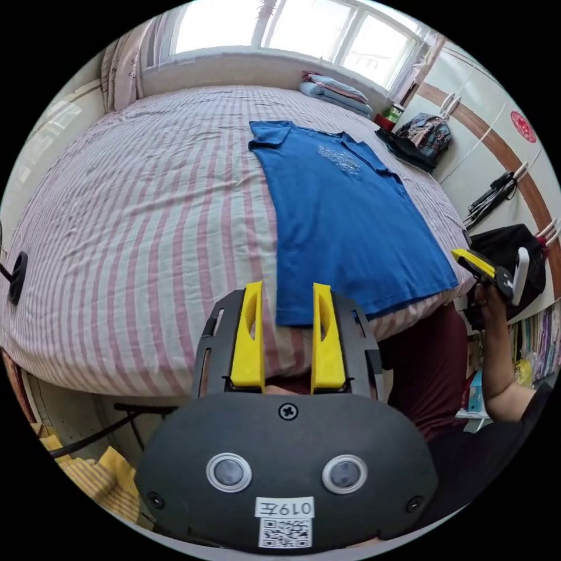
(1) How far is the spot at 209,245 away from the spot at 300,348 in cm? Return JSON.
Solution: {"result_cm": 23.8}
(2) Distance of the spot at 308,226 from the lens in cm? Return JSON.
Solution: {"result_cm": 32.4}
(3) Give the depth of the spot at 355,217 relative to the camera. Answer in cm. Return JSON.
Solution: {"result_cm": 36.9}
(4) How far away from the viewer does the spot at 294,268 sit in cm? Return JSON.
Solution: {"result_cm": 28.4}
